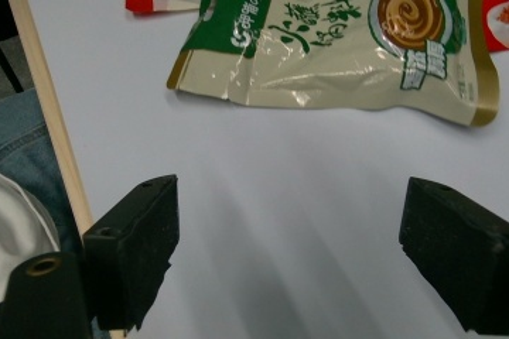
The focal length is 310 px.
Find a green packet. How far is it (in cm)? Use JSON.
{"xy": [365, 54], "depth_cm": 17.4}
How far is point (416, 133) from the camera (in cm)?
16.4
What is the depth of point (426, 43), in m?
0.172
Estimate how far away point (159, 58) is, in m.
0.203
